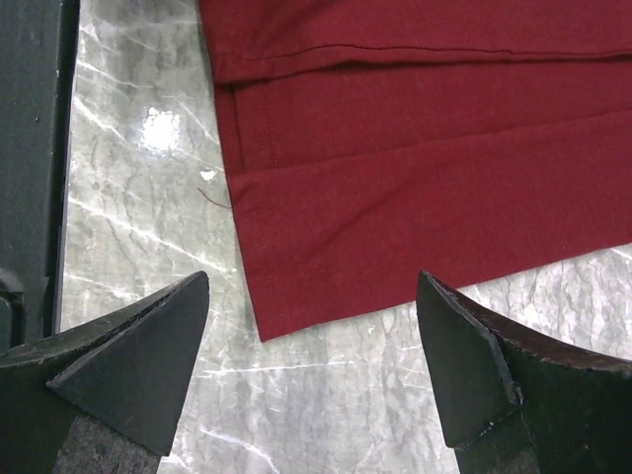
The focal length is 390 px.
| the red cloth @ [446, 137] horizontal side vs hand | Right. |
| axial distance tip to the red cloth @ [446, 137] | 12.5 centimeters. |
